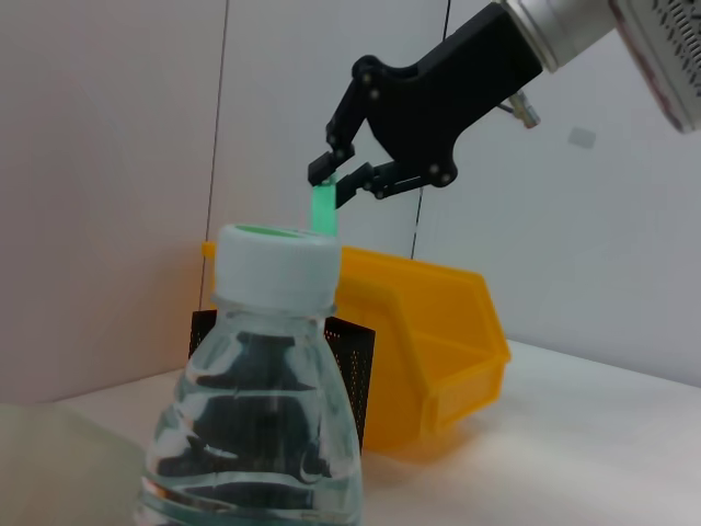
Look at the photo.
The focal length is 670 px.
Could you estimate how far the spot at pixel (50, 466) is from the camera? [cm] 33.0
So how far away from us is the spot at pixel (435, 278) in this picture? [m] 0.552
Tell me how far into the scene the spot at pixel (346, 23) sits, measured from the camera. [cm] 69.0
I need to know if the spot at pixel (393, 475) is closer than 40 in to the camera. yes
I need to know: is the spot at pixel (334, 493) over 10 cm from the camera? yes
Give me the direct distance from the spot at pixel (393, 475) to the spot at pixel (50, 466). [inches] 8.3
